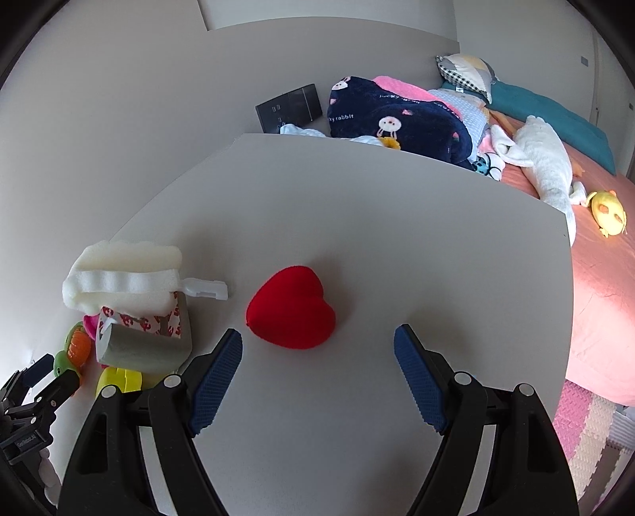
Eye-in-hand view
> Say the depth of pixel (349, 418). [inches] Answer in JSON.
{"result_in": 4.0}
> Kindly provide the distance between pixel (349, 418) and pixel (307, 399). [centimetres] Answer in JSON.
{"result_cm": 2.3}
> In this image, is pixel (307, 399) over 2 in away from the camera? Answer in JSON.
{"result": true}
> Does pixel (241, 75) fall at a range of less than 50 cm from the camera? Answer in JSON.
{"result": true}
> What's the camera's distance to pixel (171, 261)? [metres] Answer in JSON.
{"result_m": 0.133}
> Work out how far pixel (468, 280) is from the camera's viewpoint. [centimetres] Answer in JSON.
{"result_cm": 13.3}
